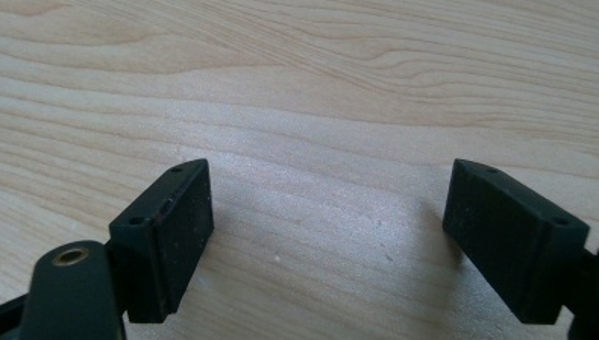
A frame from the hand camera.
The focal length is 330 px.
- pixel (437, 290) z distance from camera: 9.4 cm.
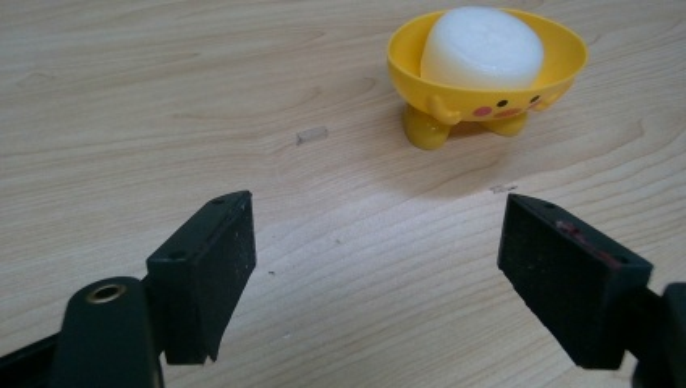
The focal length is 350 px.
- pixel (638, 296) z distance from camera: 6.5 cm.
